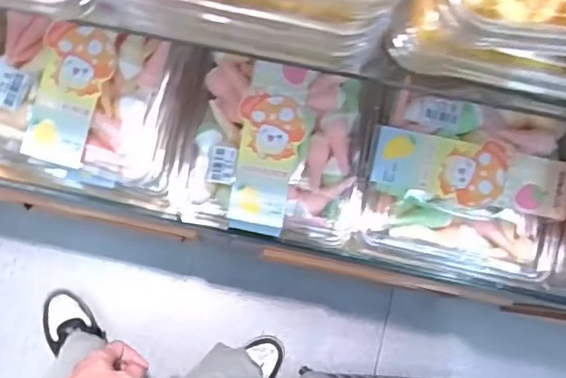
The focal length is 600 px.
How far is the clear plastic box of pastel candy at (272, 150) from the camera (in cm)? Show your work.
Edges: (189, 153), (357, 182)
Physical size ≈ 18.8 cm
Apparent size = sqrt((357 - 189)^2 + (182 - 153)^2) = 170 px
Distance from the camera = focal length * physical size / apparent size = 600 * 18.8 / 170 = 66.4 cm
